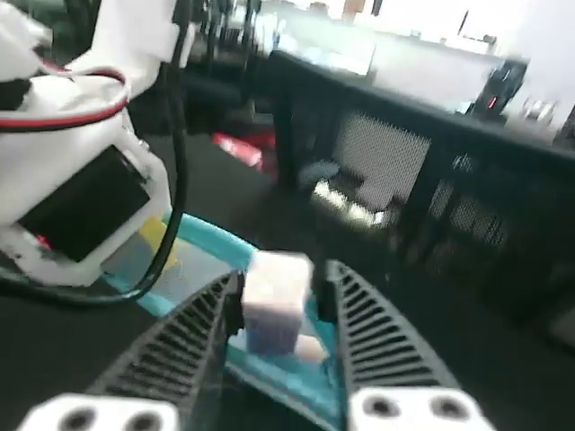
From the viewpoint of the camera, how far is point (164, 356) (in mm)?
88

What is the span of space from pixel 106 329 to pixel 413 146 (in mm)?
368

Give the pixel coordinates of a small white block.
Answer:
(276,302)

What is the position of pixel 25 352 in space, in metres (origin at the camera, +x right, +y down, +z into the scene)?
(-0.175, 0.097, 0.278)

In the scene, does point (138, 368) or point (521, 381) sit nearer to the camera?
point (138, 368)

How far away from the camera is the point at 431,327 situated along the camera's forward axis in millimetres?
372

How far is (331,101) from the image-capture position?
0.517 meters

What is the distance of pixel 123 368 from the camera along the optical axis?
0.276ft

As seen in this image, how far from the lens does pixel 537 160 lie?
0.391m

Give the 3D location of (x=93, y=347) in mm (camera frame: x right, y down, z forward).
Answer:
(-134, 97, 291)

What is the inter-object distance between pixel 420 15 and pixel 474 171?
6.424ft

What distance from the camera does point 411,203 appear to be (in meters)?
0.508

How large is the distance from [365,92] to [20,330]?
16.03 inches

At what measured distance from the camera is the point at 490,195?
444 mm

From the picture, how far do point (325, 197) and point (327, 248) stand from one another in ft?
0.343

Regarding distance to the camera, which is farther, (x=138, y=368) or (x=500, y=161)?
(x=500, y=161)

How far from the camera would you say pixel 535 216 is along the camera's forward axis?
42.6 centimetres

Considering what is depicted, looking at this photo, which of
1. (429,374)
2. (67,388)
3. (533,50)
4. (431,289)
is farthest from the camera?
(533,50)
